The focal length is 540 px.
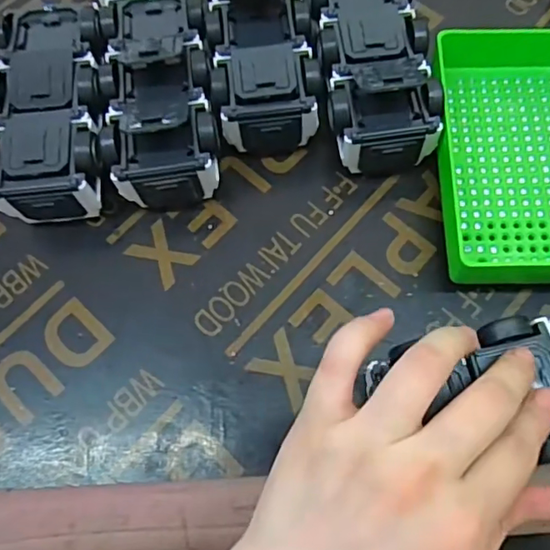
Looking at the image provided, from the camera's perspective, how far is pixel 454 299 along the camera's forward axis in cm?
29.5

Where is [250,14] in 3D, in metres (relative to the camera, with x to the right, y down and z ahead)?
(-0.015, -0.157, 0.320)

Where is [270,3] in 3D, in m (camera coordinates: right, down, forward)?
(-0.003, -0.163, 0.318)

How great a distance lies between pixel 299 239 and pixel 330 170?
48 mm

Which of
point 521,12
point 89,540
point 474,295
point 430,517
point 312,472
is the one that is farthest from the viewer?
point 521,12

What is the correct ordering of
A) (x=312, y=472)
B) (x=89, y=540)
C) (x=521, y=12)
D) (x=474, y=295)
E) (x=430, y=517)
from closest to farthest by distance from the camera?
(x=430, y=517) → (x=312, y=472) → (x=89, y=540) → (x=474, y=295) → (x=521, y=12)

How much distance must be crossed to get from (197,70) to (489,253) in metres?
0.190

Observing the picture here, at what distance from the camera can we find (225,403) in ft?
0.930

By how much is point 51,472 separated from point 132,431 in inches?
1.72

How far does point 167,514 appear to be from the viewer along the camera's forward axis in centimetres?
25.9

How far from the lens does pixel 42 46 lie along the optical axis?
31.9 centimetres

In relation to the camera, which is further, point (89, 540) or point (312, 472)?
point (89, 540)

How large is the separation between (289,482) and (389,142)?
7.08 inches

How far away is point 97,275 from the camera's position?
0.311 metres

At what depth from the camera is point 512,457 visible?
0.651 feet

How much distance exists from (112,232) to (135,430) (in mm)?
114

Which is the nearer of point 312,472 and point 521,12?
point 312,472

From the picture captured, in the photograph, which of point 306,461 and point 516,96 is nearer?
point 306,461

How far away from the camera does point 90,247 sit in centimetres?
31.8

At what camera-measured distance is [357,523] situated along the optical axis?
0.184m

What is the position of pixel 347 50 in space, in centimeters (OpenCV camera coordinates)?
(4.2, -12.8, 30.1)

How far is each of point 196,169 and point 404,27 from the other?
147 mm

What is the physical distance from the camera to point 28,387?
293mm
